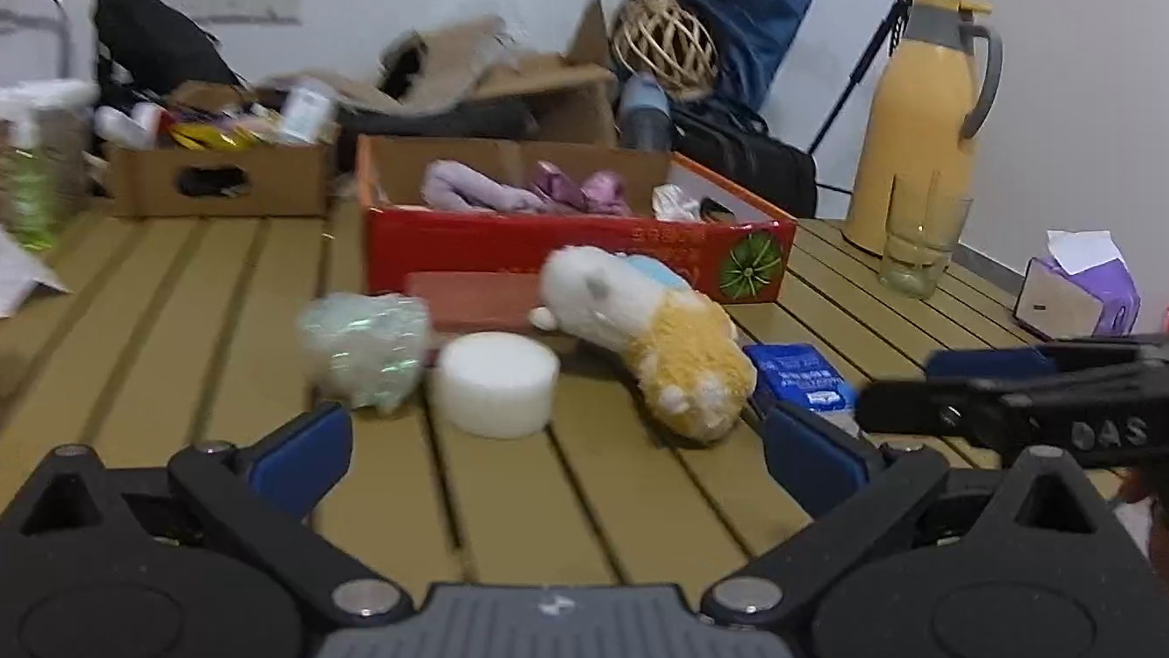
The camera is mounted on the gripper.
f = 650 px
> Someone ordered these by distance from the lens, farthest first: the white foam puck, then the yellow jug. Is that correct or wrong?
wrong
> Suppose a depth sensor read the yellow jug as exactly as far away as the white foam puck, and the reading for the white foam puck was accurate. Was the reading for the yellow jug too high or too low?
too low
> Does moving the yellow jug to the image centre require decreasing its x-coordinate?
yes
> To wedge a folded napkin into the gap between the white foam puck and the yellow jug, which side of the white foam puck should it go against, from the camera's view: right or left?
right
> Should someone behind the camera, looking the same way, grab the purple tissue box at 1081,285 with their right or left hand to avoid reaching across their body?
right
> Pulling the brown box at 218,176 to centre it in the picture: is the trailing edge its right or left side?
left
